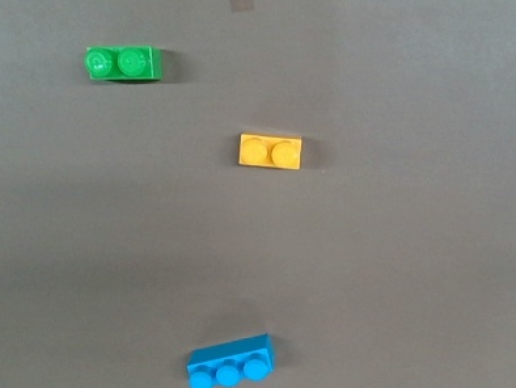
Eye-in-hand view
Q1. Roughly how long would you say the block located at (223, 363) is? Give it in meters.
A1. 0.098 meters

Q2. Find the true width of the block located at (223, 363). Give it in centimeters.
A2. 5.0 centimeters

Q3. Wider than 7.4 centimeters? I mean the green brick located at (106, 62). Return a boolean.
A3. false

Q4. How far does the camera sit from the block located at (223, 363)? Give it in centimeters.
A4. 57.4 centimeters

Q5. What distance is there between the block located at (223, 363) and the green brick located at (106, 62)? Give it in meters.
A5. 0.341 meters

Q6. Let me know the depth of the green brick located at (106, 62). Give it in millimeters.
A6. 481 millimeters

